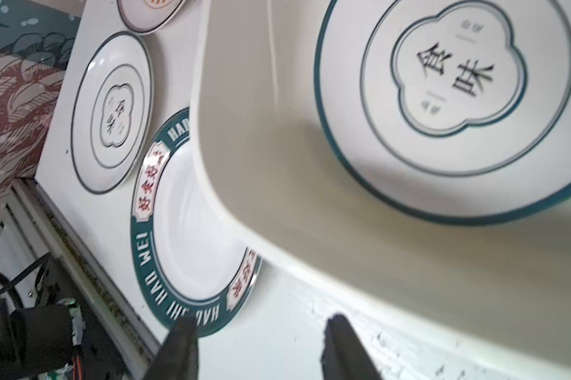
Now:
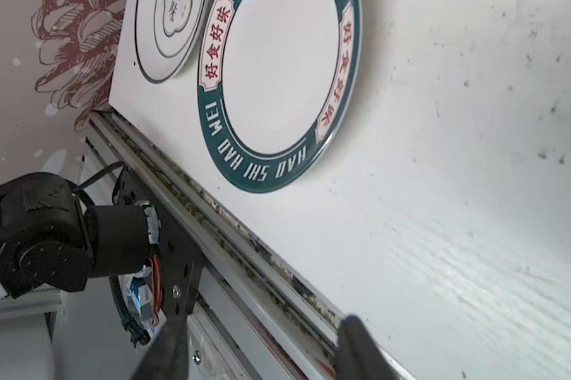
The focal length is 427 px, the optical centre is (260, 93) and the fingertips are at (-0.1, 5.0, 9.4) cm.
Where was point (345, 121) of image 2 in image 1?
[250, 297]
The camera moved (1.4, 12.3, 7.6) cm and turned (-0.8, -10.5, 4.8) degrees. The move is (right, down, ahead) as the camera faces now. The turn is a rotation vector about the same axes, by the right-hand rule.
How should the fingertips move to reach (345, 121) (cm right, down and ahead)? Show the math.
Match in image 1: (250, 297)
Lens distortion: small, but non-square pixels can throw off triangulation
Depth by eye ≈ 25.4 cm
Right of the camera = (x - centre x) × depth / focal length = (345 - 260) × 25.4 / 427 = 5.1 cm
Down from the camera = (y - centre y) × depth / focal length = (121 - 93) × 25.4 / 427 = 1.7 cm
Offset = (right, down, depth) - fingertips = (5.1, 1.7, 25.4) - (-0.1, 5.0, 9.4) = (5.2, -3.3, 16.0) cm
Between the fingers? no
